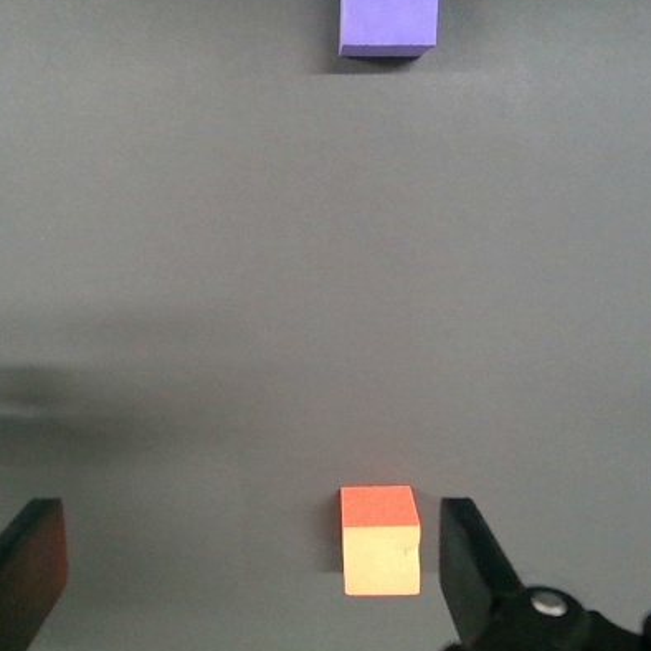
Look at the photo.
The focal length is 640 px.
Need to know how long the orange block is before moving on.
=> 85 mm.
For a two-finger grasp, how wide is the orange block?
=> 60 mm.
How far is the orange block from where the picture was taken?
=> 519 mm.
